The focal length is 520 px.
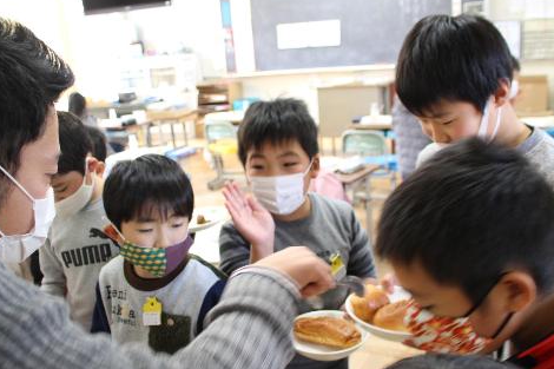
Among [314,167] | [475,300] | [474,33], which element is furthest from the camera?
[314,167]

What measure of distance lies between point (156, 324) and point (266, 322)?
80 centimetres

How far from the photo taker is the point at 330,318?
1.61 metres

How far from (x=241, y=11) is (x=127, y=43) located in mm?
2182

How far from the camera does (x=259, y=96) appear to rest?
8884mm

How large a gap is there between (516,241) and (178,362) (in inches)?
23.6

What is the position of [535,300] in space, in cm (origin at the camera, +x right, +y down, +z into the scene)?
(46, 21, 94)

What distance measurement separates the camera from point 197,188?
692 cm

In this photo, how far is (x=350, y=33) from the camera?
803cm

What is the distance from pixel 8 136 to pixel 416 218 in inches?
28.0

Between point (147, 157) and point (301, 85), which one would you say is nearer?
point (147, 157)

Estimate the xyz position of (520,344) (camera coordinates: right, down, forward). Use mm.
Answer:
(464, 306, 1009)

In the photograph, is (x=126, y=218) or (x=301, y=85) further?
(x=301, y=85)

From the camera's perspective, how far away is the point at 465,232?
0.90 metres

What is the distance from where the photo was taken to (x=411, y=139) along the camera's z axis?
3698 millimetres

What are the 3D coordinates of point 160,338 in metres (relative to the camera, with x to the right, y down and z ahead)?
(-0.34, 0.45, 1.50)

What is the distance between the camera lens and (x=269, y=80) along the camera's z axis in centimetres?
887

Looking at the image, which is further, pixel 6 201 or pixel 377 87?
pixel 377 87

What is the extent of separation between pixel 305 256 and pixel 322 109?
5976mm

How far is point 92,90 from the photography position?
906cm

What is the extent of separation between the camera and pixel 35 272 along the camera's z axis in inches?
91.5

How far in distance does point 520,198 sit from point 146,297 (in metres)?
1.05

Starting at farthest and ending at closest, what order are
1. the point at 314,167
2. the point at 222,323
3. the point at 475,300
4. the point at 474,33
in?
the point at 314,167 > the point at 474,33 > the point at 475,300 > the point at 222,323
